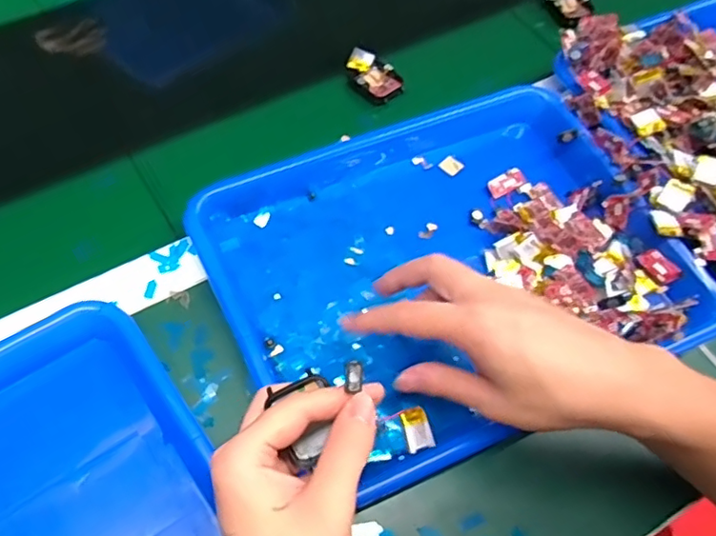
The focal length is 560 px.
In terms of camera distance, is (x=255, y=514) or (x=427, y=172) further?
(x=427, y=172)

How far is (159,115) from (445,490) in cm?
96.5

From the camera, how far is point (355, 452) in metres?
0.246

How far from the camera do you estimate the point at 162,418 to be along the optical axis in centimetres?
33.4

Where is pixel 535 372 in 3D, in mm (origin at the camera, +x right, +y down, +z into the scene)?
(89, 56, 297)

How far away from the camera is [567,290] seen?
418 millimetres

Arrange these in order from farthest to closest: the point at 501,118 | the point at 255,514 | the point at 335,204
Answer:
the point at 501,118, the point at 335,204, the point at 255,514

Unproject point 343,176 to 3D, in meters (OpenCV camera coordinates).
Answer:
(-0.015, -0.071, 0.463)

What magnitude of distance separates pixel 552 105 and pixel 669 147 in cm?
9.6

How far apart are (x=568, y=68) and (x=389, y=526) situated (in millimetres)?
405

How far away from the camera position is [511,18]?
2.106ft

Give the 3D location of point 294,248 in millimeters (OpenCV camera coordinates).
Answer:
(-50, -13, 422)

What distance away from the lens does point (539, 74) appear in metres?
0.552

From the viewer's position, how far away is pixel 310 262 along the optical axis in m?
0.419

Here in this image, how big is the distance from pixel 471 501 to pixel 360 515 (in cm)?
7.0

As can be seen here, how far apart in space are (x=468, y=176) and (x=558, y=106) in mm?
94

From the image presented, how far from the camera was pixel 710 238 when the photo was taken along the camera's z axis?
0.447 meters

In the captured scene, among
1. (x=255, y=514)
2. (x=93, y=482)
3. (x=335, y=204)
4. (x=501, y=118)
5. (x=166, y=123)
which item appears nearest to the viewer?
(x=255, y=514)

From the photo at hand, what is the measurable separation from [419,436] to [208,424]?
0.475 feet

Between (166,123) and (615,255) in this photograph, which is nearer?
(615,255)

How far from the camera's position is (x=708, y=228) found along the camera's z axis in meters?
0.444

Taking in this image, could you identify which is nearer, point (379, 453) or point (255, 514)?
point (255, 514)

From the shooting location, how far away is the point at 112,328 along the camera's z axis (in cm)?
34.7
